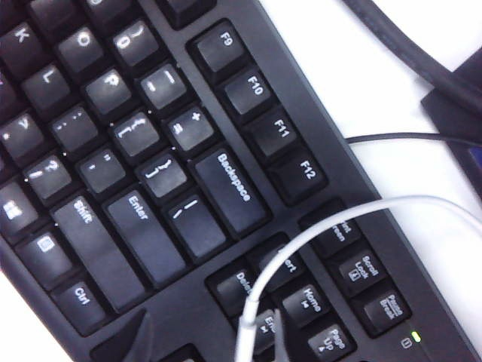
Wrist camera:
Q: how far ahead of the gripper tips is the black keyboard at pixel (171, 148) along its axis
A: 6.1 cm
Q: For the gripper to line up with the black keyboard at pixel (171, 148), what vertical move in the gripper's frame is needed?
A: 2.0 cm up
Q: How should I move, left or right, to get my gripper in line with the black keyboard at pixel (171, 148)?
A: left
